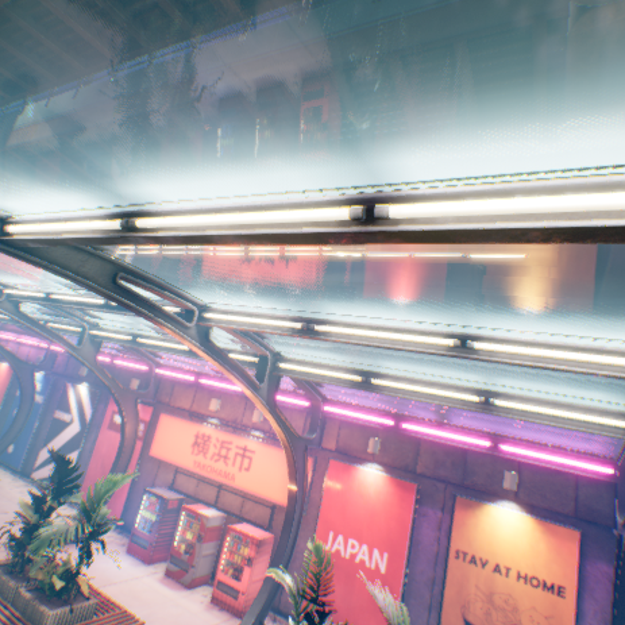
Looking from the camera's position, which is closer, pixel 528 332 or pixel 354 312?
pixel 528 332

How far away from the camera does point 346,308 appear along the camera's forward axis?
38175 millimetres

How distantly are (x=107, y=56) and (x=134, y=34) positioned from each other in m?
1.81

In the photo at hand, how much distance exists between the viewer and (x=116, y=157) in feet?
65.3

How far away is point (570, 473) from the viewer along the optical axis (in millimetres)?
10634

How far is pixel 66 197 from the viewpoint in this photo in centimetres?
2395

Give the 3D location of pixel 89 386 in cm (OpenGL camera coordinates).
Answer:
(-1015, -335, -1911)

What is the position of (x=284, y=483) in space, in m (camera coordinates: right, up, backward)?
(-0.92, -5.22, -13.37)

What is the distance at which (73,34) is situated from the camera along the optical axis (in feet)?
43.5

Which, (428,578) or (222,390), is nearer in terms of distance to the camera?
(428,578)

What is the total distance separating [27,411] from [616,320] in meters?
26.0

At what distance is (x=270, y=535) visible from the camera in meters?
12.9

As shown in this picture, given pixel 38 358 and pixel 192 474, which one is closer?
pixel 192 474

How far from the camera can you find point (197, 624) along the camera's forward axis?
11.0 metres

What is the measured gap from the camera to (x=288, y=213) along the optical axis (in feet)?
9.79

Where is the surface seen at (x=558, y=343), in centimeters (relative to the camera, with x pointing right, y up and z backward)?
(287, -35, -530)

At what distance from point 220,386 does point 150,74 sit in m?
13.0

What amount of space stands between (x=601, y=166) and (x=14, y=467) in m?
25.4

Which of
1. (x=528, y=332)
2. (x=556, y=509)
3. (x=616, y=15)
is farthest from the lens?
(x=528, y=332)

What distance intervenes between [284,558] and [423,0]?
15346 millimetres

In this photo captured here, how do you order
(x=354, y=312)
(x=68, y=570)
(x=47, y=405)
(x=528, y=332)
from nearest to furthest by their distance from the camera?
(x=68, y=570), (x=47, y=405), (x=528, y=332), (x=354, y=312)

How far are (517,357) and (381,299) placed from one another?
31.7 m

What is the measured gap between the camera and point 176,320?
24.7 ft
